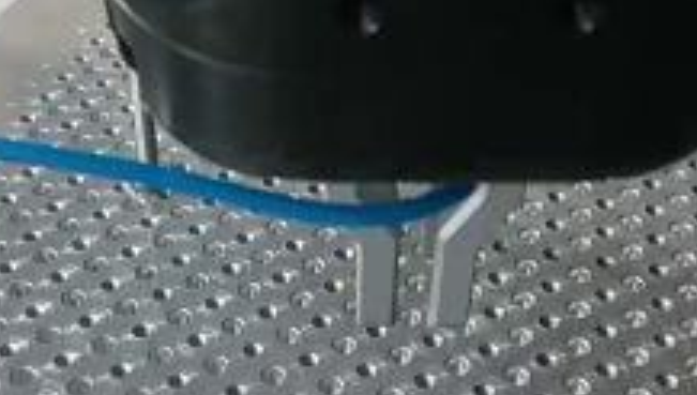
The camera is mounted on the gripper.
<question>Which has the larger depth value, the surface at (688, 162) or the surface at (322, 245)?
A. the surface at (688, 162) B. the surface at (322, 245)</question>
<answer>A</answer>
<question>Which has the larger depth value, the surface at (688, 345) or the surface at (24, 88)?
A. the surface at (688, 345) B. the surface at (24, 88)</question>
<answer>B</answer>
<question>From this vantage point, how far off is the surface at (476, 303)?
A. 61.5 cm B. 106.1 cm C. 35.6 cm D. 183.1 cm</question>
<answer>C</answer>
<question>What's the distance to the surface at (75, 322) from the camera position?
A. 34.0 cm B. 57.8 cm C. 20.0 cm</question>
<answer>A</answer>
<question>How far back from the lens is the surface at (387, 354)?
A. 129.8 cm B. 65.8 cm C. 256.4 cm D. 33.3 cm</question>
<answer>D</answer>
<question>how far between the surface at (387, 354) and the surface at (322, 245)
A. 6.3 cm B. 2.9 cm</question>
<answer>A</answer>
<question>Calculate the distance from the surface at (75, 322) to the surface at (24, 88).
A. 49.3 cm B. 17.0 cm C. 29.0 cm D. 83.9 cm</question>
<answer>B</answer>
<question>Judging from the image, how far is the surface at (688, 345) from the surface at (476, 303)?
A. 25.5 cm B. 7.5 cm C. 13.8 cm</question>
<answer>B</answer>
